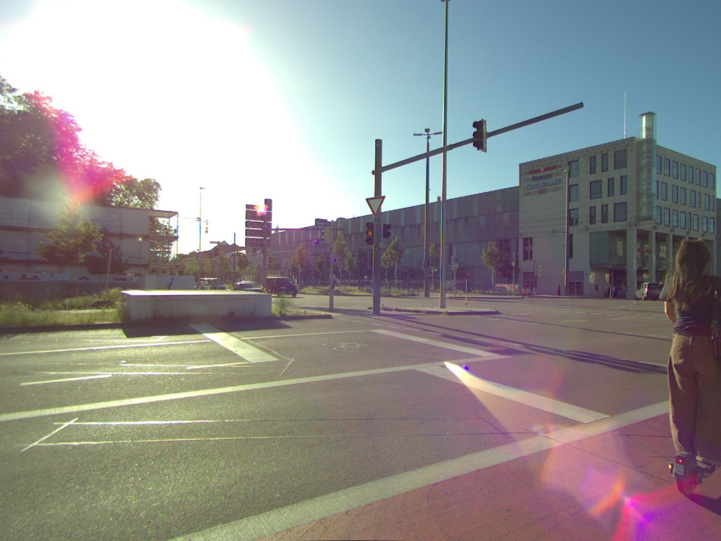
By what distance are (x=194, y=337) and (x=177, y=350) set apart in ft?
3.76

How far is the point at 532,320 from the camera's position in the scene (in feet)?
47.7

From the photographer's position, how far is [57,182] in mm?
48872

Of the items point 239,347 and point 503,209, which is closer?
point 239,347

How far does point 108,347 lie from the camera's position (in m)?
7.98

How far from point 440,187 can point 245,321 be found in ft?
37.5

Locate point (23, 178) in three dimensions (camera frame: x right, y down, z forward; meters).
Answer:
(-37.96, -9.90, 49.64)

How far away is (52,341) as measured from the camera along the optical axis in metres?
8.42

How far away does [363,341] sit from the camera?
30.0 feet

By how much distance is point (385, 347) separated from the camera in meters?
8.69

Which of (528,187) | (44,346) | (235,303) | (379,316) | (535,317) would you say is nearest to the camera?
(44,346)

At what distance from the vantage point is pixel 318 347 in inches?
328

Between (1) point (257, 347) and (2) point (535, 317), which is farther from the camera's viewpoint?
(2) point (535, 317)

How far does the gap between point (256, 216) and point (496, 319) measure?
22.7 metres

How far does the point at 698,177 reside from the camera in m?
72.2

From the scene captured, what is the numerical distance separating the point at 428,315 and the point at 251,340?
7.29 meters

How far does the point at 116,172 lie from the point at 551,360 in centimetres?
7157

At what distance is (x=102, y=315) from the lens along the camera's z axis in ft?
37.9

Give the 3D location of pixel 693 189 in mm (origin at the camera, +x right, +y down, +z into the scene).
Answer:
(52792, -12375, 71137)

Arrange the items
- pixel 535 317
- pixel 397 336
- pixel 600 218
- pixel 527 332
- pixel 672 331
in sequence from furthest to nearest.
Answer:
1. pixel 600 218
2. pixel 535 317
3. pixel 527 332
4. pixel 397 336
5. pixel 672 331

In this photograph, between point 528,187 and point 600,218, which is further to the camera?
point 528,187

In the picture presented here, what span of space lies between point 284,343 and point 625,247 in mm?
64480

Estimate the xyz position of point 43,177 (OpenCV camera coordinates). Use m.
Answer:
(-37.68, -10.56, 52.46)
